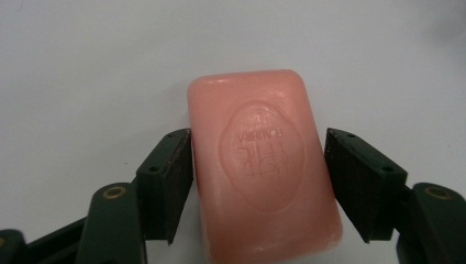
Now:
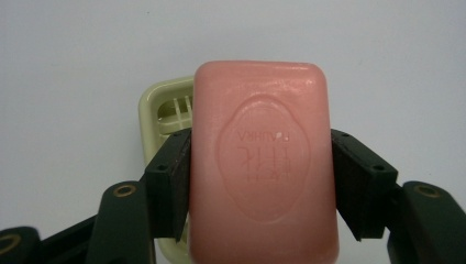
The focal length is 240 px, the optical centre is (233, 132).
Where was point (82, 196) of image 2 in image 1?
out of view
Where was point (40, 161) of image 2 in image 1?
out of view
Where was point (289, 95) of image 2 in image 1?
moved
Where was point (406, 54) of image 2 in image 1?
out of view
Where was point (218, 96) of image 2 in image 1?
moved
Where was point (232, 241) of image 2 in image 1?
moved
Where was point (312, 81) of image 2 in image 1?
moved
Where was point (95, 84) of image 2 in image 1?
out of view
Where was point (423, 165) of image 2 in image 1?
[114, 157]
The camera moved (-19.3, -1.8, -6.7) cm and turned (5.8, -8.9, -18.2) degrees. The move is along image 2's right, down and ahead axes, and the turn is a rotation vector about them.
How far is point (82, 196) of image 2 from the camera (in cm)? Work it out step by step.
Match in image 1: out of view, so can't triangulate
Depth ~ 16.9 cm
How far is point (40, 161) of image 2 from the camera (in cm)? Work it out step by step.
Match in image 1: out of view, so can't triangulate
Depth ~ 17.7 cm
